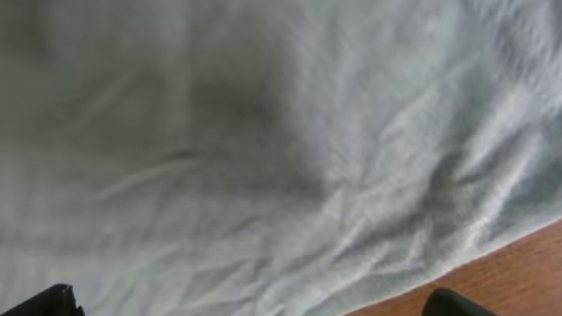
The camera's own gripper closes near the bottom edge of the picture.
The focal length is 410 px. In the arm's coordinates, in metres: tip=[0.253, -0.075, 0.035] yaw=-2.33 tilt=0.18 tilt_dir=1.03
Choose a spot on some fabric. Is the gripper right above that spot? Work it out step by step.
Fabric: pixel (224, 128)
Spot straight below the gripper: (275, 201)
Error right in the image ≈ -0.017 m
Error up in the image ≈ 0.025 m
Image right, in the arm's axes = (cos(yaw), sin(yaw)) = (cos(-2.33), sin(-2.33)) = (-0.688, -0.725)
Image up, in the arm's axes = (-sin(yaw), cos(yaw)) = (0.725, -0.688)
Move = error right * image right + error up * image up = -0.017 * (-0.688, -0.725) + 0.025 * (0.725, -0.688) = (0.030, -0.005) m
Target = tip + move = (0.253, -0.075) + (0.030, -0.005) = (0.283, -0.080) m
Length of the move = sqrt(0.030^2 + (-0.005)^2) = 0.030 m
Lined up (within 0.02 m)? 0.030 >= 0.02, so no
